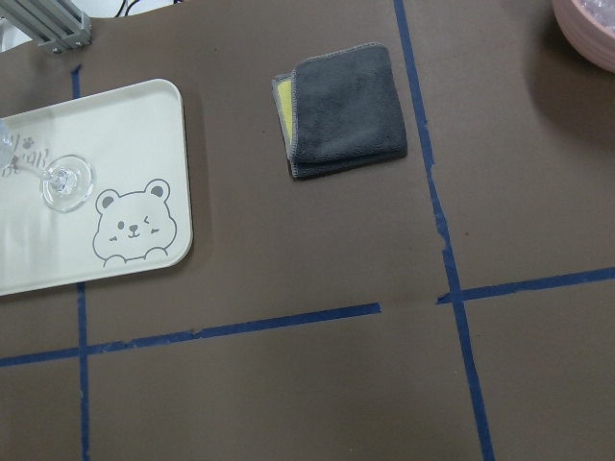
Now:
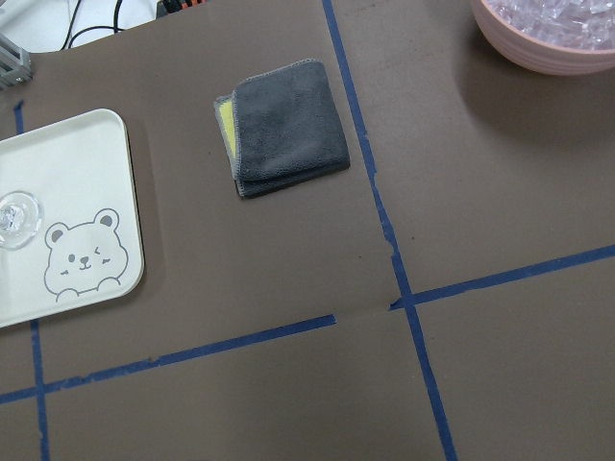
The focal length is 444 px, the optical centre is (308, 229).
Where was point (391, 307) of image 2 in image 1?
[438, 301]
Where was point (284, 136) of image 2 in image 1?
[343, 120]
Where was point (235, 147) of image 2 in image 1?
[292, 127]
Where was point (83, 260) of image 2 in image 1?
[131, 228]
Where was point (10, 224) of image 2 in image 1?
[62, 187]
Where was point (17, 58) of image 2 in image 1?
[79, 21]
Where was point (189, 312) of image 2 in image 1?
[234, 288]
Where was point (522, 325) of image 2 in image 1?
[573, 331]
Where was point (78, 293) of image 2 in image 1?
[125, 260]
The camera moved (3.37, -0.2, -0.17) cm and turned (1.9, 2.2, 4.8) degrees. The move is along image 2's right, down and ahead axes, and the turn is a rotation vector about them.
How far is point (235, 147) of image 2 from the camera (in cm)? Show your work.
In image 1: (292, 127)
Lens distortion: small
Without the rotation = (292, 127) rotated by (-1.9, -2.2, -4.8) degrees = (267, 145)
Shift in x = 267 - 235 = 32 px
Pixels from centre = 267 - 308 = -41 px
Depth = (focal length * move right - pixels from centre * move ahead) / shift = (444 * 3.37 - (-41) * (-0.17)) / 32 = (1496.28 - 6.97) / 32 = 1489.31 / 32 = 46.5 cm
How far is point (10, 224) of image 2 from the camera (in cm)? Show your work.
In image 1: (62, 187)
Lens distortion: small
Without the rotation = (62, 187) rotated by (-1.9, -2.2, -4.8) degrees = (38, 223)
Shift in x = 38 - 10 = 28 px
Pixels from centre = 38 - 308 = -270 px
Depth = (focal length * move right - pixels from centre * move ahead) / shift = (444 * 3.37 - (-270) * (-0.17)) / 28 = (1496.28 - 45.9) / 28 = 1450.38 / 28 = 51.8 cm
